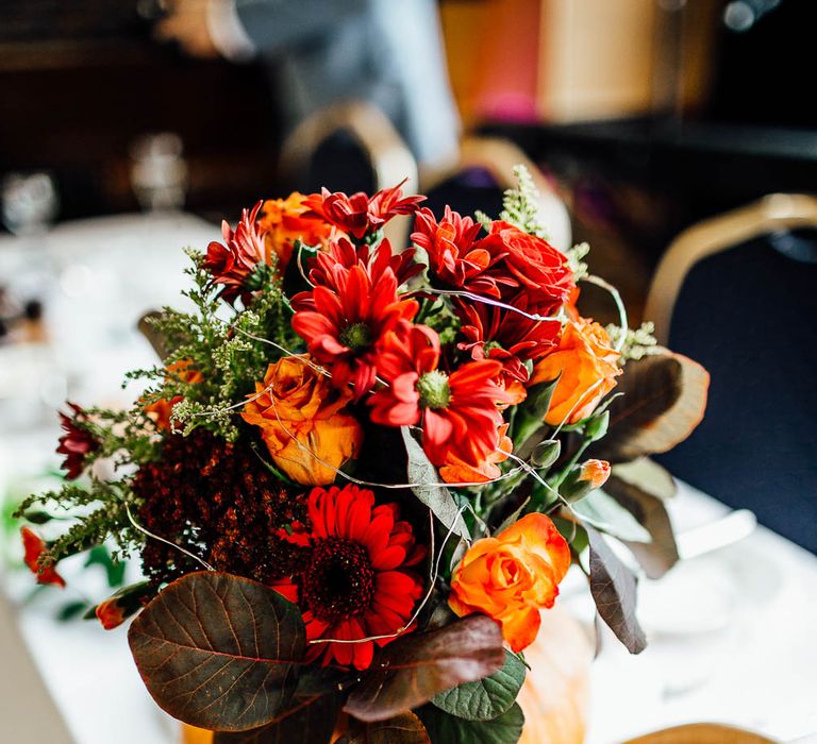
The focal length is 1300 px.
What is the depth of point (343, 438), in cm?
56.2
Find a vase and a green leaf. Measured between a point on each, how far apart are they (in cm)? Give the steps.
Vase: pixel (539, 687), depth ≈ 62.5 cm
Green leaf: pixel (219, 649), depth ≈ 56.2 cm
Offset in the image plane ≈ 14.8 cm
Depth offset = 62.5 − 56.2 = 6.3 cm
Straight-line distance = √(offset in the image plane² + depth offset²) = √(14.8² + 6.3²) = 16.1 cm
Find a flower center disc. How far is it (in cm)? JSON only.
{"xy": [338, 580], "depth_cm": 56.9}
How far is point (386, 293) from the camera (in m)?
0.53
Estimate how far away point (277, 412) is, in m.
0.55
